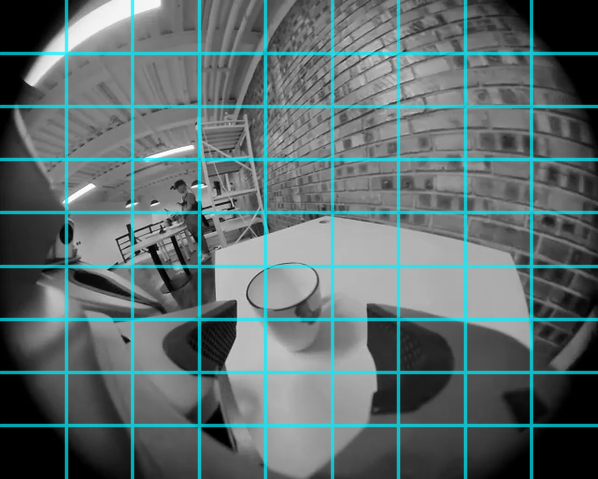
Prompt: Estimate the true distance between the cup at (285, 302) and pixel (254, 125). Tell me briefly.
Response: ~72.8 in

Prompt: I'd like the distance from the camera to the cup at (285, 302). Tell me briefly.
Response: Estimated at 7.0 in.

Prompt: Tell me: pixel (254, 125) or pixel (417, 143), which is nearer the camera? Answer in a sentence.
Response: That's pixel (417, 143).

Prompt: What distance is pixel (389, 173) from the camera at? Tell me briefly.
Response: Close to 16.9 in.

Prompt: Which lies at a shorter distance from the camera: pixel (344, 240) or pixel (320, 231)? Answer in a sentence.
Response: Pretty sure it's pixel (344, 240).

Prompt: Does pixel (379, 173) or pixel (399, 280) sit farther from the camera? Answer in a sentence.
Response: My answer is pixel (379, 173).

